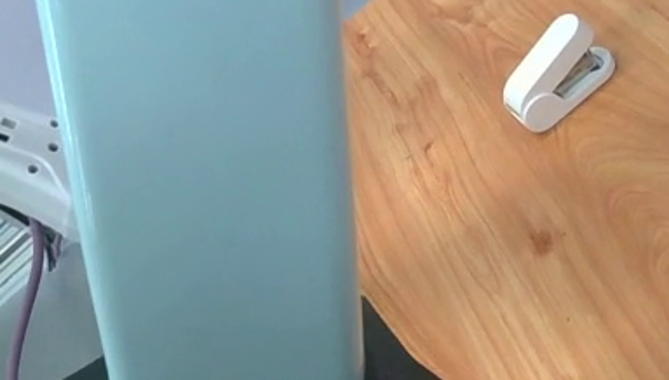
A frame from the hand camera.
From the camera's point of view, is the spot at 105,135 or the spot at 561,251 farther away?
The spot at 561,251.
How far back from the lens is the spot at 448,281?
0.448 meters.
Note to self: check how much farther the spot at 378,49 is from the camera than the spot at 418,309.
0.188 meters.
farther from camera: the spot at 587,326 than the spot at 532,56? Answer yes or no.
No.
